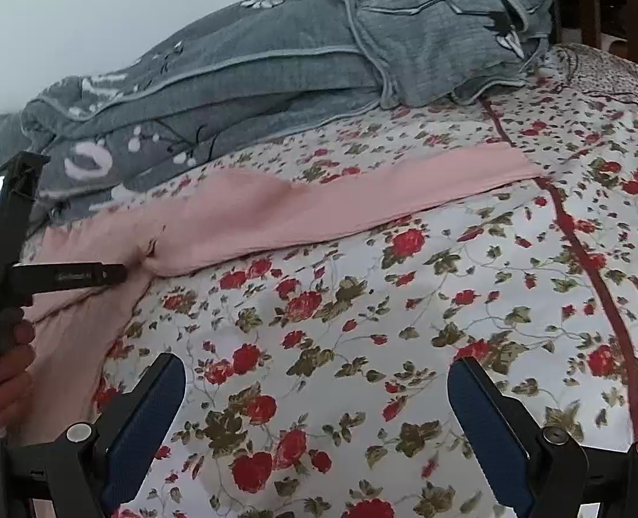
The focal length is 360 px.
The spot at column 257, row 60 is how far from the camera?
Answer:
I'd say 42.3 cm.
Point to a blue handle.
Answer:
I can't tell, because I don't see any blue handle.
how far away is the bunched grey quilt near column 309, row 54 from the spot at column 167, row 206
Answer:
About 27.0 cm.
